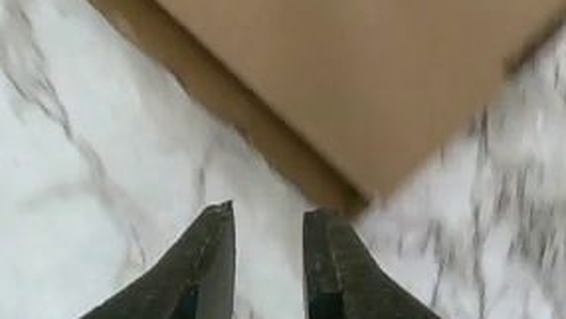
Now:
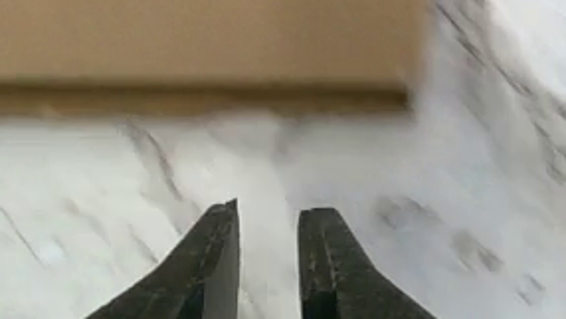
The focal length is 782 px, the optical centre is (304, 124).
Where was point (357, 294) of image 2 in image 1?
on the gripper
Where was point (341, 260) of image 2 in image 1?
on the gripper
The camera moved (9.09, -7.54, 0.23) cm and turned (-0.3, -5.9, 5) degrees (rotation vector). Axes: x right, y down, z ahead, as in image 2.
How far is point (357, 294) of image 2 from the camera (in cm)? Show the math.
In image 1: it moves with the camera, so can't triangulate
Estimated depth ≈ 9.8 cm
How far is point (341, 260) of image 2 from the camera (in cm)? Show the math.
In image 1: it moves with the camera, so can't triangulate
Estimated depth ≈ 11.2 cm
